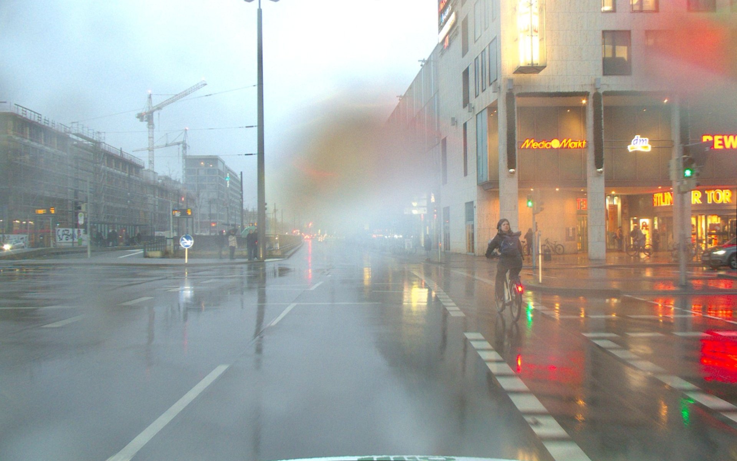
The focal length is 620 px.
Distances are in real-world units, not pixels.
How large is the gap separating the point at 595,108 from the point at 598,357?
31246 millimetres

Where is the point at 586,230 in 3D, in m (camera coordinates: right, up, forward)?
(14.97, -0.26, 43.80)

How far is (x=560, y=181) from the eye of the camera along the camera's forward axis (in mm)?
39631

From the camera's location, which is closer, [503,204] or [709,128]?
[503,204]

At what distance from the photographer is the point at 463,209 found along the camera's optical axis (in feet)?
153

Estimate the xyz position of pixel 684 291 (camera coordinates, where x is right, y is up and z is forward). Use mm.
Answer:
(7334, -1444, 14673)

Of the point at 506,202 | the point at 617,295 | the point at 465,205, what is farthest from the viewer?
the point at 465,205

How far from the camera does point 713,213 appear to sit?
4202 centimetres

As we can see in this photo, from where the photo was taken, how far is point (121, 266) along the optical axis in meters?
28.5

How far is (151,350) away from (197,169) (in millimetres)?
8223

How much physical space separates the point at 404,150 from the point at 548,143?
1363cm

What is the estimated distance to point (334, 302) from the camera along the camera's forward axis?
13083 millimetres

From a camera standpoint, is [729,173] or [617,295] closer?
[617,295]

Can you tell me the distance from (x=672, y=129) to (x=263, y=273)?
2531 cm

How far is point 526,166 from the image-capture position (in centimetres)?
3932

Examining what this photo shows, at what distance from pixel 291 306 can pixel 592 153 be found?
91.7 ft

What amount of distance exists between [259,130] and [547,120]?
59.2ft

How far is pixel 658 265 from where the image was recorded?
29.0 metres

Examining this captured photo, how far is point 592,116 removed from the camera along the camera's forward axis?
35.7 meters

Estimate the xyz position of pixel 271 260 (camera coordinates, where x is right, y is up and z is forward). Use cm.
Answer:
(-571, -178, 3440)

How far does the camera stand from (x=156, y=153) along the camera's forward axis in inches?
1139

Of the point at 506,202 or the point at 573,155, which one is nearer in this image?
the point at 506,202

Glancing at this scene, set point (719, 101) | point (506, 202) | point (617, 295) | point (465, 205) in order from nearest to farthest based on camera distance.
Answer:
point (617, 295)
point (506, 202)
point (719, 101)
point (465, 205)
